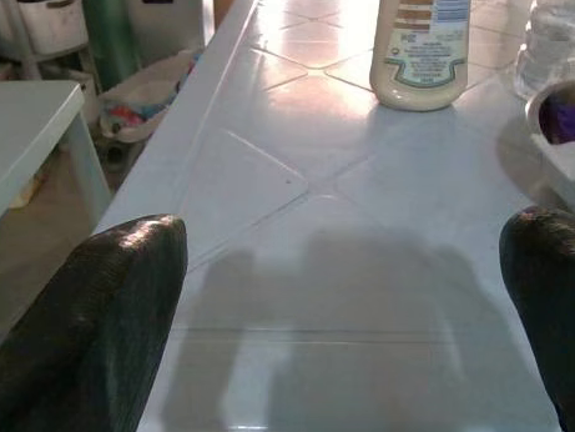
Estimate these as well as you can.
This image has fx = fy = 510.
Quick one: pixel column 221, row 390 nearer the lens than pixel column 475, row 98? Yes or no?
Yes
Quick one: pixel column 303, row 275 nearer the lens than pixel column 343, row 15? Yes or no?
Yes
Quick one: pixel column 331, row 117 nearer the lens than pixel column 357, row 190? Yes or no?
No
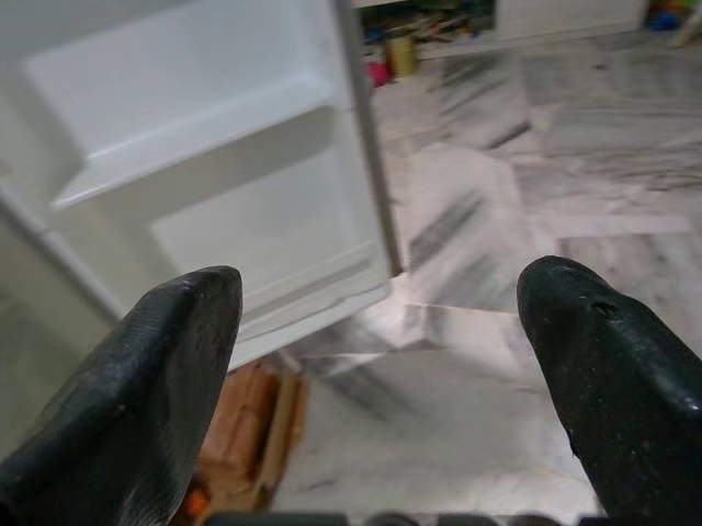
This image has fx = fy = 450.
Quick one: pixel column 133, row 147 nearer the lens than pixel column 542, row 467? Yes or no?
Yes
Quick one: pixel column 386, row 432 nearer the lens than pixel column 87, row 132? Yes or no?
No
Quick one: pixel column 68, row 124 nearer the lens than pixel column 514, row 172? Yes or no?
Yes
